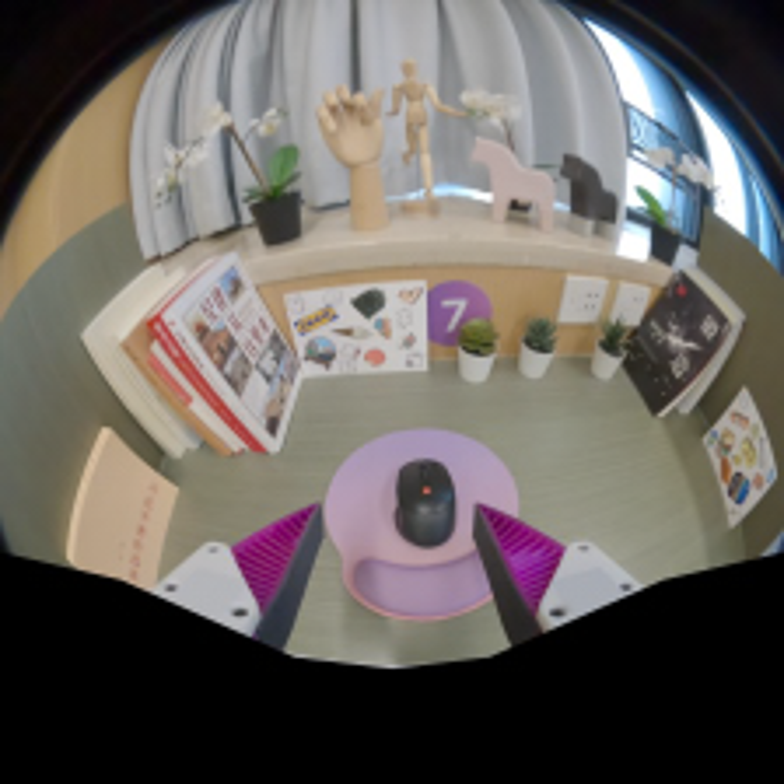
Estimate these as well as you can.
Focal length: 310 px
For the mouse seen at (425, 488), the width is 5.4 cm.
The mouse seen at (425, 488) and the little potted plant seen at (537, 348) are 29.0 cm apart.
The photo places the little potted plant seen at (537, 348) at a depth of 44.4 cm.
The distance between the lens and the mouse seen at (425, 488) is 31.1 cm.
